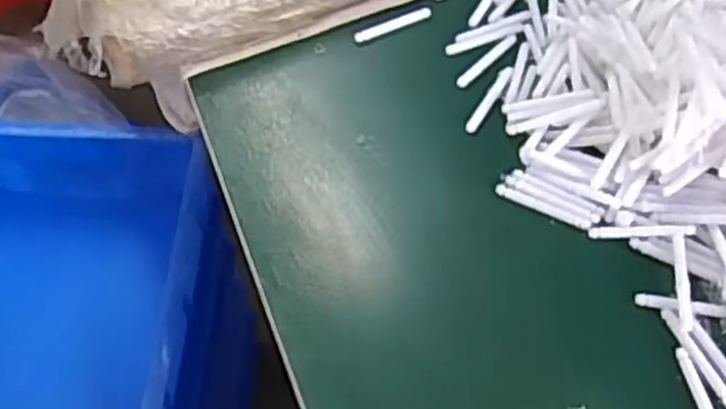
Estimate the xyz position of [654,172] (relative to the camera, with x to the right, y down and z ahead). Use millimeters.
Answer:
(174, -20, 477)

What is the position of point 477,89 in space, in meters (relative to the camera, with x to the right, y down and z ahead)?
(0.076, -0.077, 0.528)

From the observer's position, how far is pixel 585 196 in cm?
47.8

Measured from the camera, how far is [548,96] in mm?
519

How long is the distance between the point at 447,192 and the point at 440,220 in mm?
20

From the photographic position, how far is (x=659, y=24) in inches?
20.66

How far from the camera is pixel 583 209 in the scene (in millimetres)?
475

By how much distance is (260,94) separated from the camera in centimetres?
52.9

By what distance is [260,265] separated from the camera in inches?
18.29

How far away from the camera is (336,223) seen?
48.0 cm

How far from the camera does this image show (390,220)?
48.2 centimetres

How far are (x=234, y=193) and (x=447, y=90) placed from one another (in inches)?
6.18

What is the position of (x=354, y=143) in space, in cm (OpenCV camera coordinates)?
(-0.5, -3.9, 50.8)

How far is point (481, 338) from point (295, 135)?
6.94 inches

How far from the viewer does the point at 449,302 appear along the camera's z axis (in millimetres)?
453

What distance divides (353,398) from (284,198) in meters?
0.133
